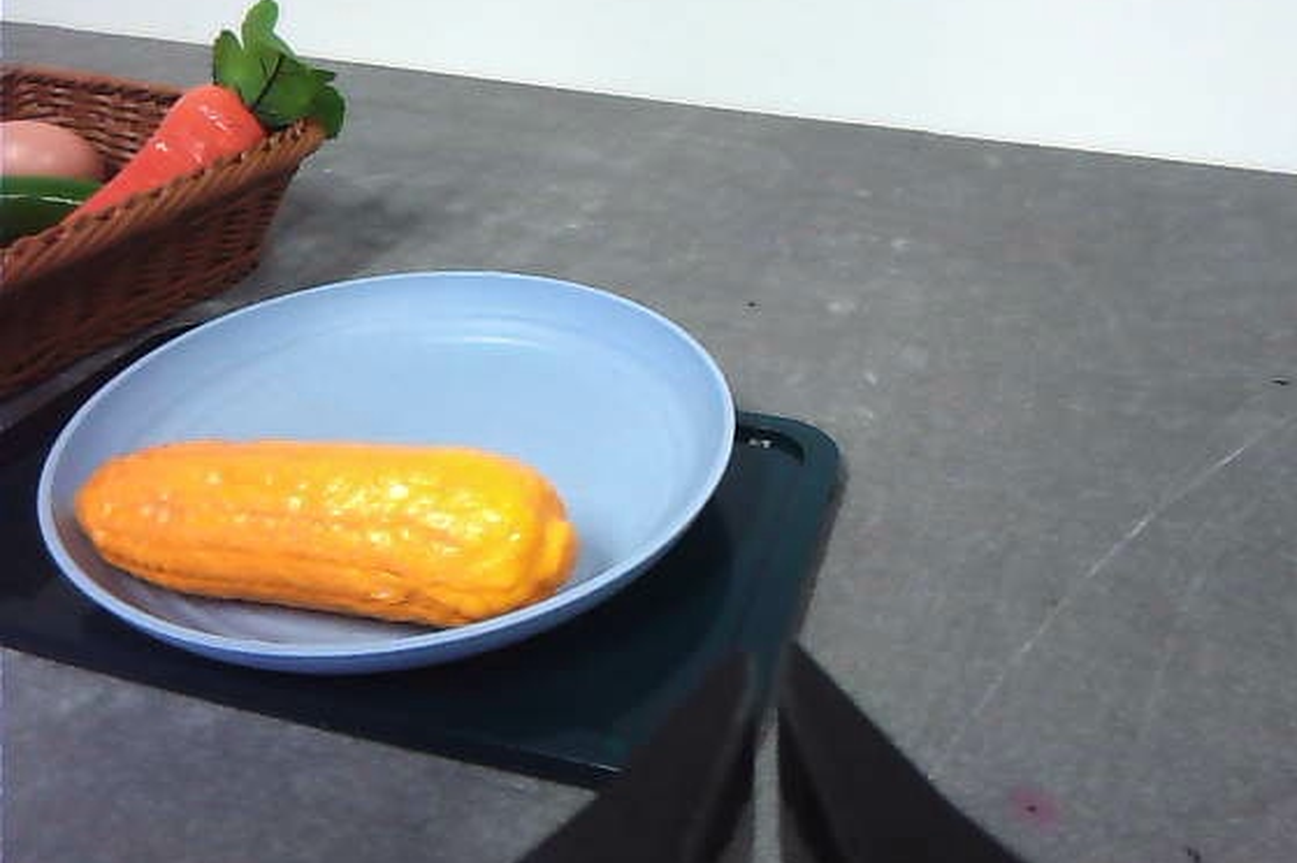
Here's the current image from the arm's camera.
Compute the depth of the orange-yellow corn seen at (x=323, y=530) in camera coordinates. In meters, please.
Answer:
About 0.263 m.
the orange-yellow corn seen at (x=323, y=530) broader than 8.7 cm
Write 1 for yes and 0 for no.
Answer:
0
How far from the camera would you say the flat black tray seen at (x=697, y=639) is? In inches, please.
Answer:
About 11.4 in.
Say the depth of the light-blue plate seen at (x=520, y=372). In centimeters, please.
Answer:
About 39.0 cm.
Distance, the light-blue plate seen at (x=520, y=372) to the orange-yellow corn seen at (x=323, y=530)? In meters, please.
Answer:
About 0.137 m.
